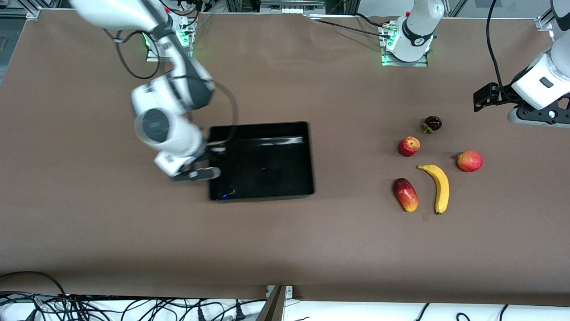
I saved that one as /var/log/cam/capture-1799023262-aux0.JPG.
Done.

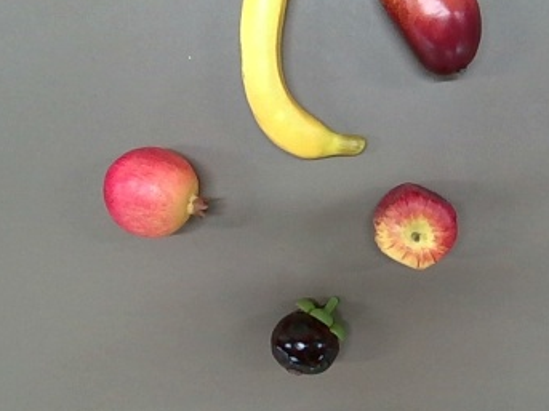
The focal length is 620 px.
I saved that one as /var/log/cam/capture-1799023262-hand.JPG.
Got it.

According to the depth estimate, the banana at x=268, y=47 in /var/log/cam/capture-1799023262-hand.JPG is 52 cm from the camera.
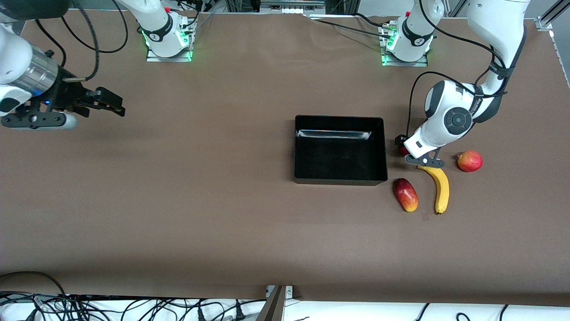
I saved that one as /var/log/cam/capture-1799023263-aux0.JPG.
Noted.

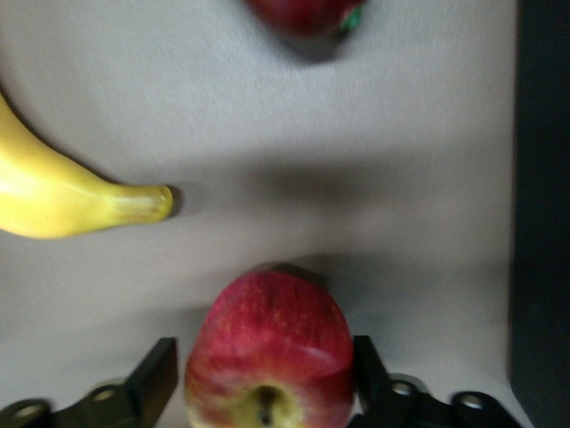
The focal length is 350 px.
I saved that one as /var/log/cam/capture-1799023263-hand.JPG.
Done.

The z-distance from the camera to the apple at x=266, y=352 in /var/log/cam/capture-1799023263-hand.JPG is 12 cm.
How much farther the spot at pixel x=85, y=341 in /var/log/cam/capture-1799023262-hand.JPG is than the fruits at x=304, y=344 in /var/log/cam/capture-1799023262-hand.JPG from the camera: 9 cm.
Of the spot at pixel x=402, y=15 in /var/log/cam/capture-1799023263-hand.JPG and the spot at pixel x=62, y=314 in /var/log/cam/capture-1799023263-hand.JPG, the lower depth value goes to the spot at pixel x=402, y=15 in /var/log/cam/capture-1799023263-hand.JPG.
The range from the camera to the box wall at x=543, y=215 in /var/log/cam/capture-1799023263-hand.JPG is 14 cm.
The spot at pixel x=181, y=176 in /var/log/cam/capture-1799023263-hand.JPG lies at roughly 16 cm from the camera.
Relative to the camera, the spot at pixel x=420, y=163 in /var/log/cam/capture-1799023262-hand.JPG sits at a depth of 55 cm.
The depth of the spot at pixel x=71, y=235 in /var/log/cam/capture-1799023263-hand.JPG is 15 cm.
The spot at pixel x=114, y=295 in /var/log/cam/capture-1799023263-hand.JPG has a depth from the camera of 19 cm.
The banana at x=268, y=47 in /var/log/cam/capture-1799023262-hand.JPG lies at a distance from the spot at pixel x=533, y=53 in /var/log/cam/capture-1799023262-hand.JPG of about 23 cm.
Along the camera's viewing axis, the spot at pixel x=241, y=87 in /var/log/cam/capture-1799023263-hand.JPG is 15 cm out.
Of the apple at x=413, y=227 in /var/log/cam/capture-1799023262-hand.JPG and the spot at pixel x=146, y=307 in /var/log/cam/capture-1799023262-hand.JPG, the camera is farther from the spot at pixel x=146, y=307 in /var/log/cam/capture-1799023262-hand.JPG.
